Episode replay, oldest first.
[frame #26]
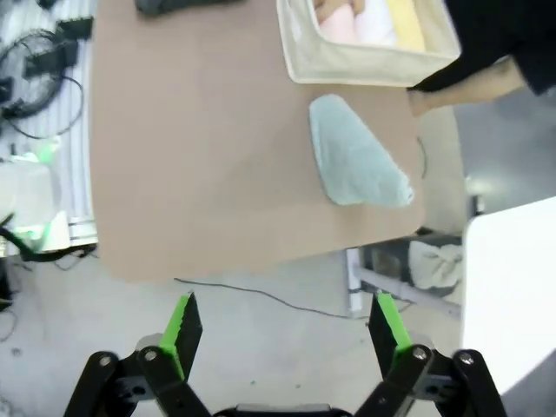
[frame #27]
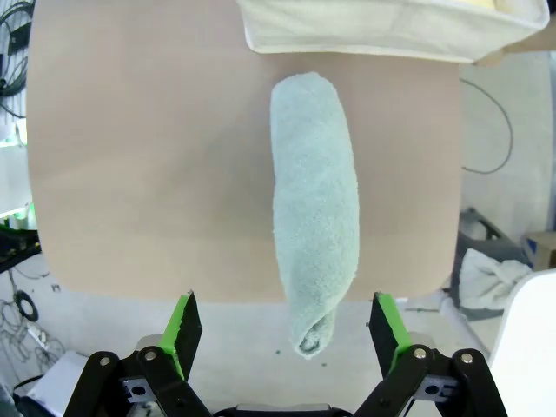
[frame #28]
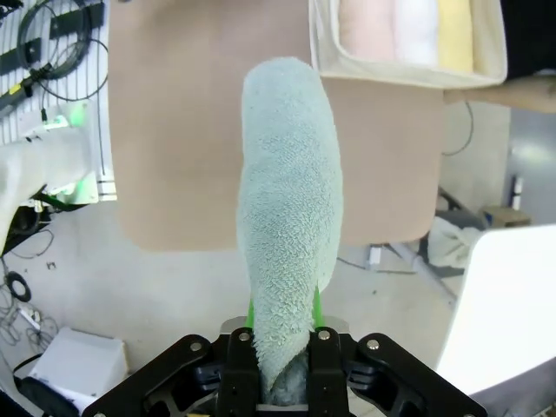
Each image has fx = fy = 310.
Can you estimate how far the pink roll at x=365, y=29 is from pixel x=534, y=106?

Roughly 399 mm.

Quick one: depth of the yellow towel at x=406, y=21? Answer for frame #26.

Somewhere near 495 mm.

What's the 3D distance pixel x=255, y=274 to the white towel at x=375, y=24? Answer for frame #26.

I get 1183 mm.

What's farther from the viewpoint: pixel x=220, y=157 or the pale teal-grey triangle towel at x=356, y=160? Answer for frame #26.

Pixel x=220, y=157 is the more distant one.

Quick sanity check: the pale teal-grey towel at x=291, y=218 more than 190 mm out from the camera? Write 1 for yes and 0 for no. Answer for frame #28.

0

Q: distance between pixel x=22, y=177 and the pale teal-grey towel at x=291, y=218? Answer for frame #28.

Just about 520 mm.

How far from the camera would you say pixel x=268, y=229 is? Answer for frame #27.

Around 364 mm.

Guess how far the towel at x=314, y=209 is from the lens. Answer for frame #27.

I'd say 215 mm.

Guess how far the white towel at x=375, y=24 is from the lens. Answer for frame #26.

Close to 485 mm.

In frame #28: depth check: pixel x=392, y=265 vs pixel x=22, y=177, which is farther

Pixel x=392, y=265, by depth.

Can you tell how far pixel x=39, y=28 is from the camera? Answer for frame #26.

Approximately 520 mm.

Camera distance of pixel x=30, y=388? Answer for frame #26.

Somewhere near 1133 mm.

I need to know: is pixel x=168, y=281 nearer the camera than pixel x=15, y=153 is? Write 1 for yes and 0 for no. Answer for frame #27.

1

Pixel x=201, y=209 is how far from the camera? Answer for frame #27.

That's 364 mm.

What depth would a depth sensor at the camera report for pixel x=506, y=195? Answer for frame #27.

I'd say 1196 mm.

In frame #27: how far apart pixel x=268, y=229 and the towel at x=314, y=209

Close to 154 mm.

